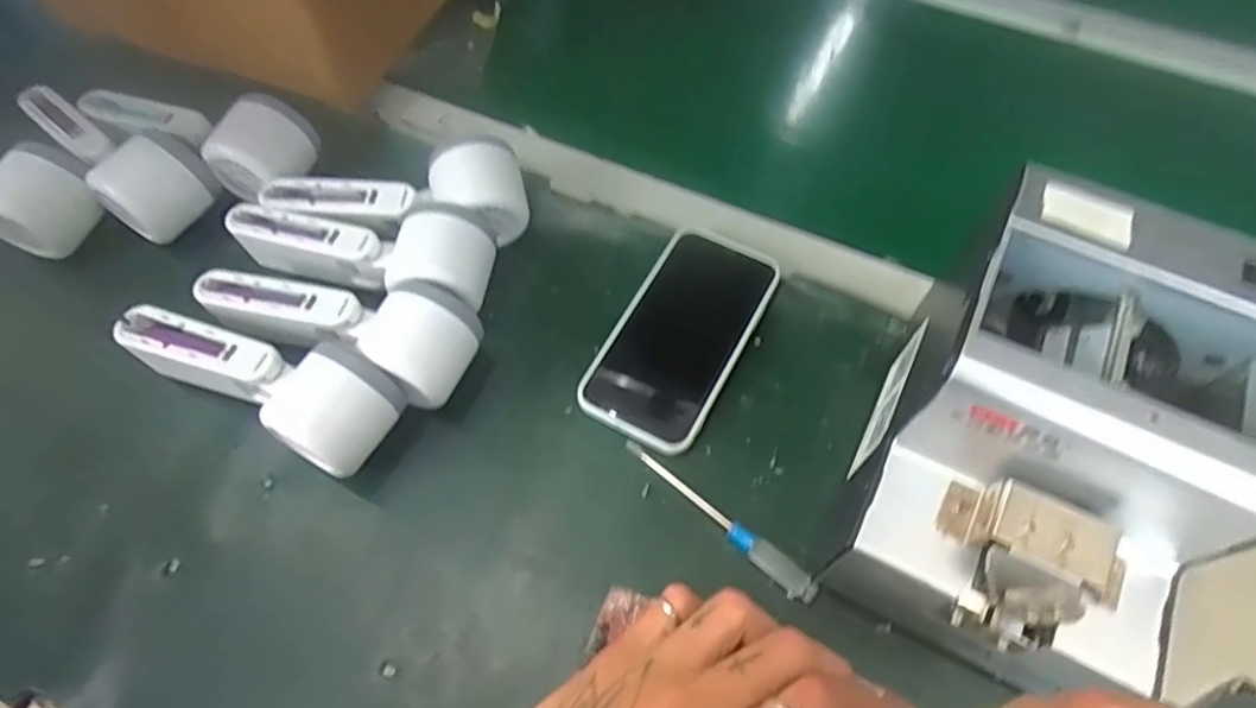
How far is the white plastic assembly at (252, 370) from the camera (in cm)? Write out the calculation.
Opposite edges: (131, 307), (374, 451)
Physical size across the line of sight ≈ 16.0 cm
Apparent size = √((374 - 131)² + (451 - 307)²) = 282 px
Focal length ≈ 690 px
Depth = focal length · physical size / apparent size = 690 · 16.0 / 282 = 39.1 cm
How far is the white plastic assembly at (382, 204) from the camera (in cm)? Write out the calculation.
Opposite edges: (262, 186), (529, 222)
Physical size across the line of sight ≈ 17.8 cm
Apparent size = √((529 - 262)² + (222 - 186)²) = 269 px
Depth = focal length · physical size / apparent size = 690 · 17.8 / 269 = 45.7 cm
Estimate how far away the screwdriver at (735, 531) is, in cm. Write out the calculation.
Opposite edges: (630, 440), (808, 604)
Physical size across the line of sight ≈ 13.1 cm
Apparent size = √((808 - 630)² + (604 - 440)²) = 242 px
Depth = focal length · physical size / apparent size = 690 · 13.1 / 242 = 37.4 cm
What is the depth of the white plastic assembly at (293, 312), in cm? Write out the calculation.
Opposite edges: (207, 271), (461, 380)
Physical size across the line of sight ≈ 16.3 cm
Apparent size = √((461 - 207)² + (380 - 271)²) = 276 px
Depth = focal length · physical size / apparent size = 690 · 16.3 / 276 = 40.8 cm
